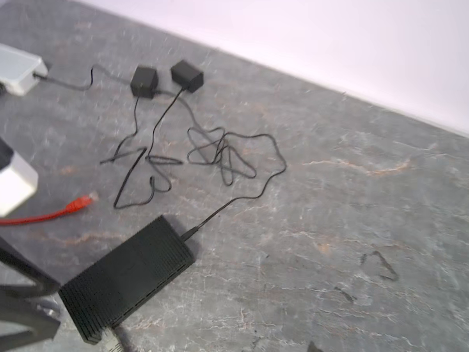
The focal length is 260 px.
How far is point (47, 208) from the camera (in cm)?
36.2
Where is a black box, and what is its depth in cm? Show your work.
Pixel: (143, 84)
Edges: (141, 96), (147, 67)
Span in pixels = √((147 − 141)² + (96 − 67)²) = 30 px
Actual span ≈ 5.2 cm
Distance = focal length × actual span / span in pixels = 260 × 5.2 / 30 = 45.1 cm
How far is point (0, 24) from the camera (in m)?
0.551
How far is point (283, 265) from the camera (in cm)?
33.9
